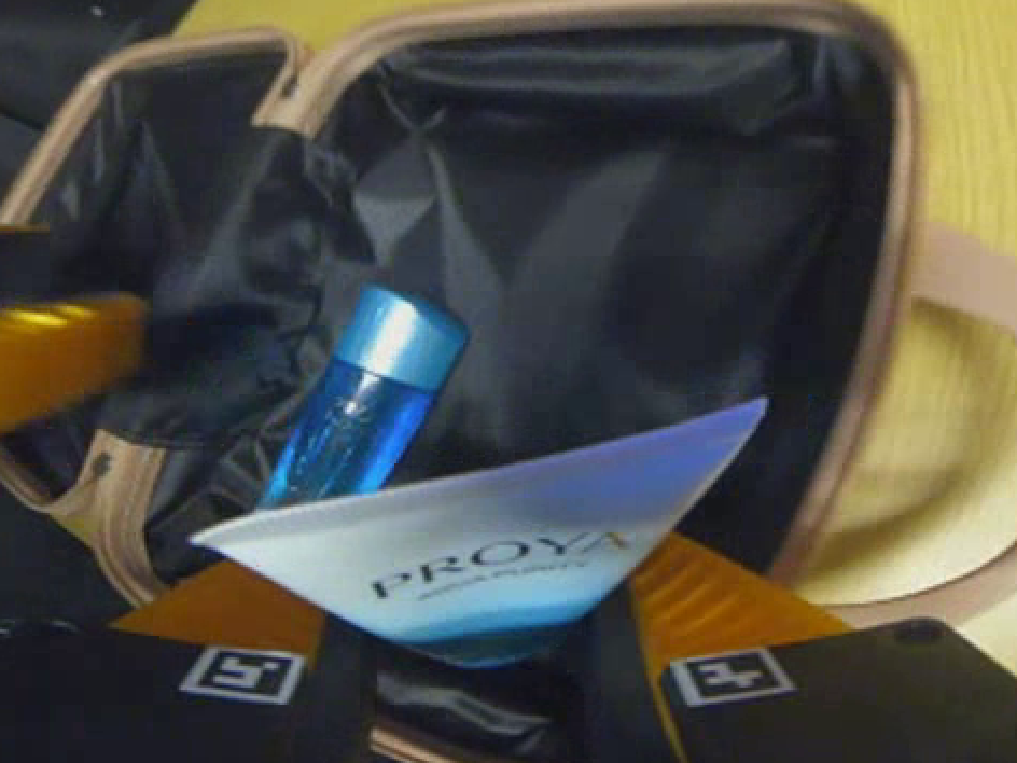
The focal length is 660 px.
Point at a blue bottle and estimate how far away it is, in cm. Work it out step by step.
Position in the image: (367, 401)
Opposite edges: (310, 391), (412, 444)
Apparent size = √((412 − 310)² + (444 − 391)²) = 115 px
Real size ≈ 4.3 cm
Distance from the camera = focal length × real size ÷ apparent size = 660 × 4.3 ÷ 115 = 24.7 cm
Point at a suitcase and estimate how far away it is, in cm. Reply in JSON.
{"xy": [636, 175], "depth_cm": 24.5}
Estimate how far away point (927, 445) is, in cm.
17.3
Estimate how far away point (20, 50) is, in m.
0.468
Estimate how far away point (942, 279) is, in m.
0.169
